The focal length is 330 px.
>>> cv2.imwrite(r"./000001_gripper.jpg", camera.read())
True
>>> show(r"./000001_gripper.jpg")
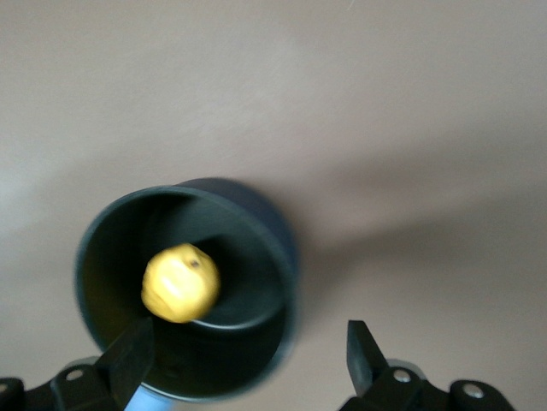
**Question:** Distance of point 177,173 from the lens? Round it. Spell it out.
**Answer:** twelve inches

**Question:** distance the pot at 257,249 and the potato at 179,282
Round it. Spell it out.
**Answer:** three inches

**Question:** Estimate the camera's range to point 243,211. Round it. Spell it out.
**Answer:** nine inches

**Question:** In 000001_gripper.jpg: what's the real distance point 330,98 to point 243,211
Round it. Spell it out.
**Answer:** five inches

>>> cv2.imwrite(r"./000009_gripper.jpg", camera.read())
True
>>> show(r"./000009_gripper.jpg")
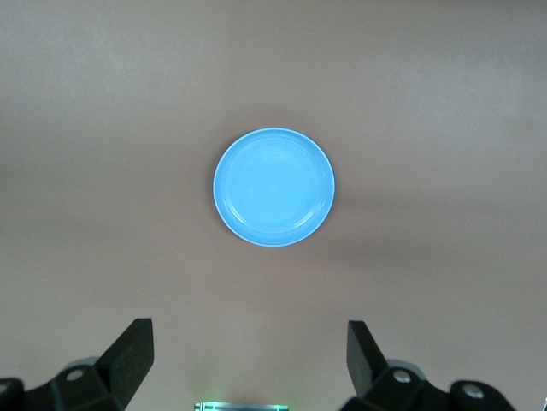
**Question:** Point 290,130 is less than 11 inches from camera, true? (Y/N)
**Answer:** N

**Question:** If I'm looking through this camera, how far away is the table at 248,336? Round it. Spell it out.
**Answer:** twenty-five inches

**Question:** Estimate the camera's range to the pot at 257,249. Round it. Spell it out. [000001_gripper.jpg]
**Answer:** twelve inches

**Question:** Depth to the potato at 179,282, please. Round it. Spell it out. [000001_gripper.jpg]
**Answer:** eleven inches

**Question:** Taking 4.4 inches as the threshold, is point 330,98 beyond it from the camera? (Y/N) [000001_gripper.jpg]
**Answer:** Y

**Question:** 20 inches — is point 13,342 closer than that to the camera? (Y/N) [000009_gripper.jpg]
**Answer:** N

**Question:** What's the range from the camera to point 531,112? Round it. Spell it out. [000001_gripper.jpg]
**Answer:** ten inches

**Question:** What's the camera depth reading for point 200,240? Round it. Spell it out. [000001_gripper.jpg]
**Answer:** twelve inches

